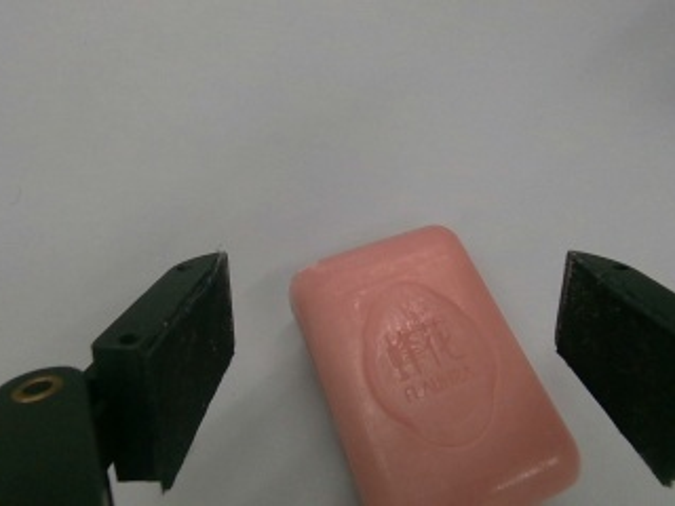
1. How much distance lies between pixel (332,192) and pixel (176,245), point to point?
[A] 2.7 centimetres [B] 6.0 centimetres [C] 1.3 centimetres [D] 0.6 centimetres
[B] 6.0 centimetres
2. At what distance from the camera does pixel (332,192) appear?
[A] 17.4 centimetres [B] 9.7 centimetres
[A] 17.4 centimetres
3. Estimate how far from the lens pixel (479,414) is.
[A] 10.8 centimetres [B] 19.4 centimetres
[A] 10.8 centimetres
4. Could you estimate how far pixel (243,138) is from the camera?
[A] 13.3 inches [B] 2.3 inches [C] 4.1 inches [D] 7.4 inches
[D] 7.4 inches
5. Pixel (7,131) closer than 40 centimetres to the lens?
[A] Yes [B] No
[A] Yes
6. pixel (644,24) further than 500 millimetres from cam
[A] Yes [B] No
[B] No
